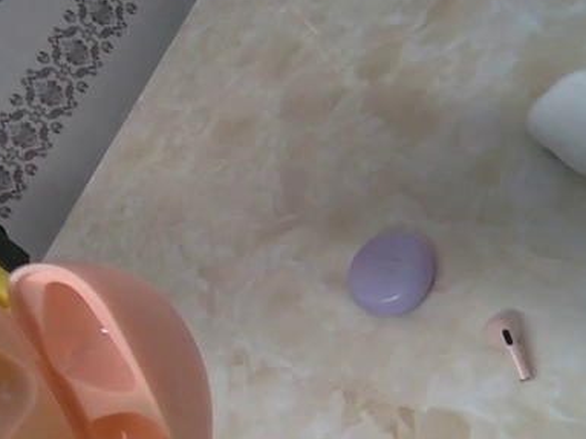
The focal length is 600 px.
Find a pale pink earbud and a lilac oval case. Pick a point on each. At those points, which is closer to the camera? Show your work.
Pale pink earbud: pixel (505, 329), depth ≈ 27.9 cm
Lilac oval case: pixel (393, 271), depth ≈ 32.6 cm
Compare the depths: 27.9 < 32.6
Closer: pale pink earbud
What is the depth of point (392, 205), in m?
0.375
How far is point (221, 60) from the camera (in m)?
0.618
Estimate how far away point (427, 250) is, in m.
0.332
